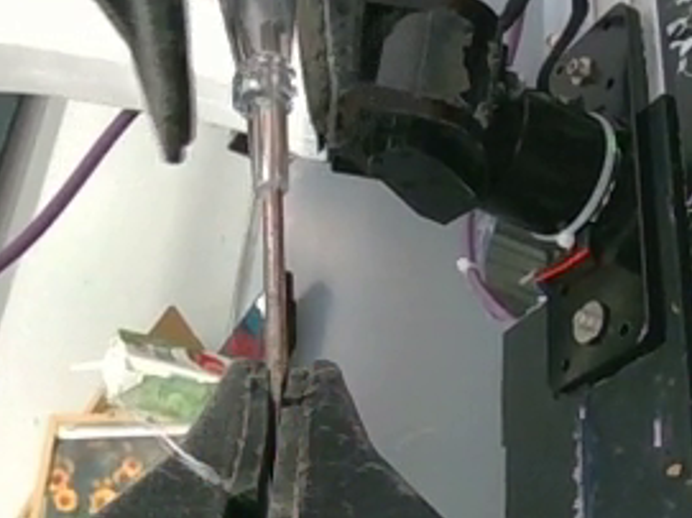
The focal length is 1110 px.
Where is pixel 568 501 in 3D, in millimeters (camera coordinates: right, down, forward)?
(95, 104, 475)

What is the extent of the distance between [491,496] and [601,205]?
0.486 feet

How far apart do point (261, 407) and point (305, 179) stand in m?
0.874

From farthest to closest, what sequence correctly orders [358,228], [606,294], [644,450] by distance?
[358,228]
[606,294]
[644,450]

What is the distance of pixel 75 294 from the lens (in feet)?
8.181

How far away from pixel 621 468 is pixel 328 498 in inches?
15.10

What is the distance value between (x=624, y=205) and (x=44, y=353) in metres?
2.098

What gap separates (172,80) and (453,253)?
499mm

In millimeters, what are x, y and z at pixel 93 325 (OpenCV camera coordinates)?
(-566, 148, 2481)

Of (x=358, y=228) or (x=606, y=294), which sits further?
(x=358, y=228)

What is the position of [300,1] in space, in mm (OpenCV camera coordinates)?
(-7, -38, 162)

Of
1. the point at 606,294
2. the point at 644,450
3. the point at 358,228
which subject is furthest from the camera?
the point at 358,228

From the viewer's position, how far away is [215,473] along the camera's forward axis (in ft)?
0.324

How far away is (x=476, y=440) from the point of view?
0.563 m

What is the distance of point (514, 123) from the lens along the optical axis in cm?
48.5

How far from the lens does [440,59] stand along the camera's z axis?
1.507 ft

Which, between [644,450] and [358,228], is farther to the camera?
[358,228]

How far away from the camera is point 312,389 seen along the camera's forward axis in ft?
0.418

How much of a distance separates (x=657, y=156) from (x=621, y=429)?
126mm

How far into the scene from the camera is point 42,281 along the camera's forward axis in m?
2.481

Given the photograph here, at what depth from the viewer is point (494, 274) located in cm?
59.7

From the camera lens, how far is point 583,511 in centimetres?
46.3
